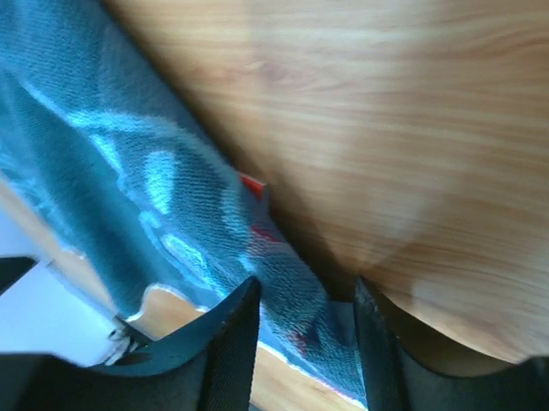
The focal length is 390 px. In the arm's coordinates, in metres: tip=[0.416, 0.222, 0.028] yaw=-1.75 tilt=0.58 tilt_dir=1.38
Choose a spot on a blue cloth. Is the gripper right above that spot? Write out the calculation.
Blue cloth: pixel (59, 140)
Spot straight below the gripper: (308, 283)
Gap right in the image ~ -0.142 m
Gap up in the image ~ 0.014 m
Image right, in the arm's axes = (cos(yaw), sin(yaw)) = (cos(-1.75), sin(-1.75)) = (-0.178, -0.984)
Image up, in the arm's axes = (-sin(yaw), cos(yaw)) = (0.984, -0.178)
Move = gap right * image right + gap up * image up = -0.142 * (-0.178, -0.984) + 0.014 * (0.984, -0.178) = (0.039, 0.137) m
Target = tip + move = (0.416, 0.222) + (0.039, 0.137) = (0.455, 0.359) m
Distance to move = sqrt(0.039**2 + 0.137**2) = 0.142 m
Lined up (within 0.02 m)? 0.142 >= 0.02, so no
